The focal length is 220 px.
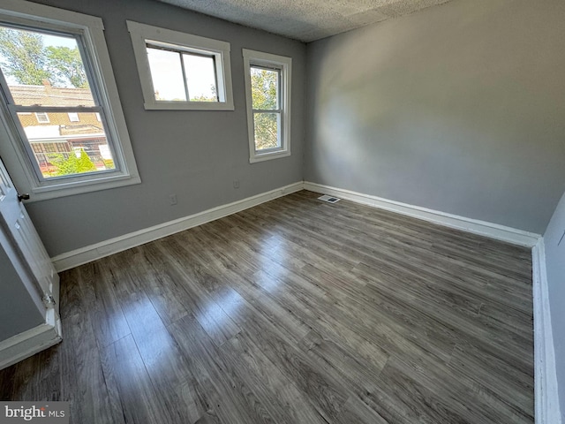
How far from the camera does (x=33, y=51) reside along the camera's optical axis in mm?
1756

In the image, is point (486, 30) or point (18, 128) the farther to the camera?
point (486, 30)

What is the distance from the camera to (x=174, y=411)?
3.61ft

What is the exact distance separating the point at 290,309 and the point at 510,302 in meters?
1.68

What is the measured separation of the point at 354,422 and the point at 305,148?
3815mm

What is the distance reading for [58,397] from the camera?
45.6 inches

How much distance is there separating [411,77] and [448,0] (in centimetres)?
69

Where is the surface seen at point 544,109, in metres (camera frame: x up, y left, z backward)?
(0.96, -2.44, -2.07)

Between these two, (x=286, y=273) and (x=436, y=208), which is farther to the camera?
(x=436, y=208)

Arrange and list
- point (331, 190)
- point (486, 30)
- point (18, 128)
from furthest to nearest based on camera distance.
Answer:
1. point (331, 190)
2. point (486, 30)
3. point (18, 128)

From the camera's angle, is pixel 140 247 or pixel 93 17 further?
pixel 140 247

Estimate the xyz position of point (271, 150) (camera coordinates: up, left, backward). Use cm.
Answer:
(103, 19, -374)

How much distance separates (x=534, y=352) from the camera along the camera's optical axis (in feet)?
4.38

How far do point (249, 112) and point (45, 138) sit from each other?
2.13m

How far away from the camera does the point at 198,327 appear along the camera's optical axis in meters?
1.55

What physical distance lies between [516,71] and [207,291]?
138 inches

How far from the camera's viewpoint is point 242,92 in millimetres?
3006

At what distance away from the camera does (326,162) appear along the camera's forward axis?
3.94 metres

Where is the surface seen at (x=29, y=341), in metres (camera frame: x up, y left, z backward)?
(-0.79, 1.54, -1.36)

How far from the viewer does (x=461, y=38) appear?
2322mm

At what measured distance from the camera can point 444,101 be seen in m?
2.58

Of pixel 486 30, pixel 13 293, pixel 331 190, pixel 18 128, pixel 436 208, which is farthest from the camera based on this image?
pixel 331 190

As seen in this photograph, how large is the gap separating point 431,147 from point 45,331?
3.95 meters
